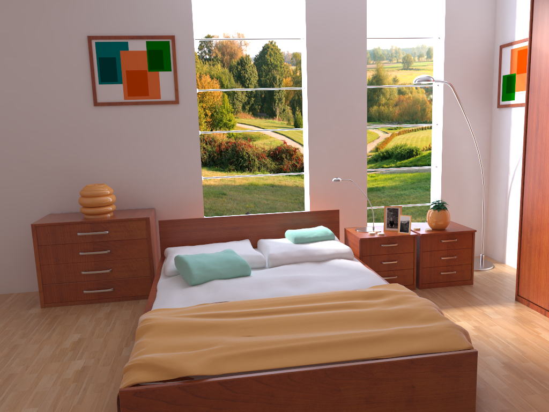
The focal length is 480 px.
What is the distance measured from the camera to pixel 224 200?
6021mm

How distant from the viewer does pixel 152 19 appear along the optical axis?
3.63 m

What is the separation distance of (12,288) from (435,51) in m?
4.05

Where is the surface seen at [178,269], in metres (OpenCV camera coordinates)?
(-0.61, 0.40, 3.01)

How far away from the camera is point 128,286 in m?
3.51

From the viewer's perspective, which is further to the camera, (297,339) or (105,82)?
(105,82)

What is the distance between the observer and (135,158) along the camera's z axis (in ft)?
12.4

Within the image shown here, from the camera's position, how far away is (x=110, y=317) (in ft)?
10.5

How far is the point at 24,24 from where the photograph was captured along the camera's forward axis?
3.50 meters

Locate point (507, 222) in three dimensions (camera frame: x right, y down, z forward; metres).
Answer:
(1.99, 0.14, 4.05)

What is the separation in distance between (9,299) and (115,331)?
122 centimetres

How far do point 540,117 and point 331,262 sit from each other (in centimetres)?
159

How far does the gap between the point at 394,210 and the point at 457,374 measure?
176cm

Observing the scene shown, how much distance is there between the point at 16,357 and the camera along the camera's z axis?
2684 millimetres

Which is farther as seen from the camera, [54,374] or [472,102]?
[472,102]

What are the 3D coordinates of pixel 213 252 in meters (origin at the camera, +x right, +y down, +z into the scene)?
(-0.42, 0.32, 3.32)

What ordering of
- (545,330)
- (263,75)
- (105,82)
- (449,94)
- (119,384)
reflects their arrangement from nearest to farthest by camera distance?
1. (119,384)
2. (545,330)
3. (105,82)
4. (449,94)
5. (263,75)

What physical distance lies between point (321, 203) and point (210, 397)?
2.47 m

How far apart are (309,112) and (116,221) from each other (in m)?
1.76

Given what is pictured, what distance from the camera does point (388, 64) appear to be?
585 cm

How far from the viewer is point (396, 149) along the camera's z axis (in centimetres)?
600

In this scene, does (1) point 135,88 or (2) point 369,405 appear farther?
(1) point 135,88

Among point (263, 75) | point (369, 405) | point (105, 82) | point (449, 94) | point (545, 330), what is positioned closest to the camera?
point (369, 405)
